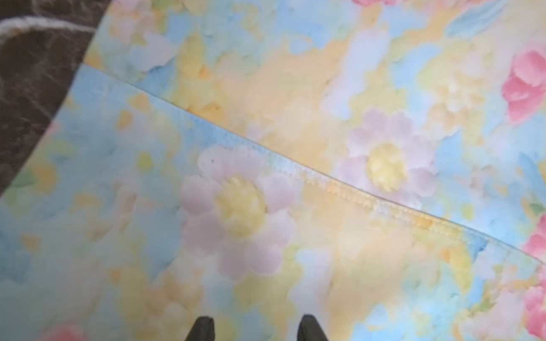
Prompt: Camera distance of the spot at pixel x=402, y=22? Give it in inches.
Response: 5.4 inches

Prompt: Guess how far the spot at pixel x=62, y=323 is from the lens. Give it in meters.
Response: 0.105 meters

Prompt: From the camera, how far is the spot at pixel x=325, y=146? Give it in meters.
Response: 0.128 meters

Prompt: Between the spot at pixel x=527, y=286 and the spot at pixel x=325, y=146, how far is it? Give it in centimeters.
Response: 11.9 centimeters

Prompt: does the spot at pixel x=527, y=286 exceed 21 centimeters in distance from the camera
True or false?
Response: False

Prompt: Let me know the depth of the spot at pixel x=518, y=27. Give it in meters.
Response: 0.156 meters

